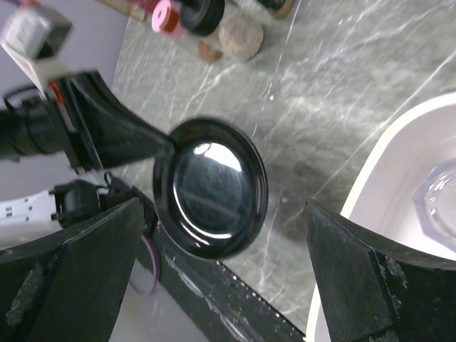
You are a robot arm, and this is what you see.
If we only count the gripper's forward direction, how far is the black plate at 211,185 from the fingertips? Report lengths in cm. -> It's 9.7 cm.
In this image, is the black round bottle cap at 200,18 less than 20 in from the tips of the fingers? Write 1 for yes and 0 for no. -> 1
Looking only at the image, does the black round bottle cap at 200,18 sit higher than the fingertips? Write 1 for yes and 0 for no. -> 1.
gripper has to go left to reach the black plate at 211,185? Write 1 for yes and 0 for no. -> 1
